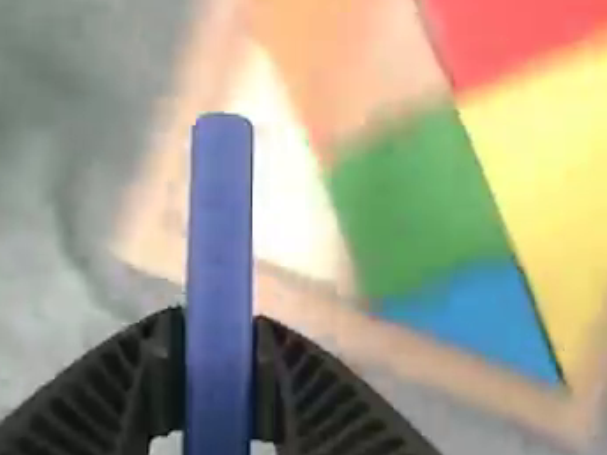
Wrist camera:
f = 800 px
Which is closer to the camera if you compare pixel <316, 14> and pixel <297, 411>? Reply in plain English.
That's pixel <297, 411>.
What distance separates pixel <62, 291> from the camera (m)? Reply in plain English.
0.194 meters from the camera.
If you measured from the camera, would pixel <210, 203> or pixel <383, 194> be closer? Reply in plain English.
The closer one is pixel <210, 203>.
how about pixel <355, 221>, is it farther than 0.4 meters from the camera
No
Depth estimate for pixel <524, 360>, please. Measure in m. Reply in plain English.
Approximately 0.206 meters.
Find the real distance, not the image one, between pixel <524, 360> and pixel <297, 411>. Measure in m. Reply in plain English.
It comes to 0.114 meters.
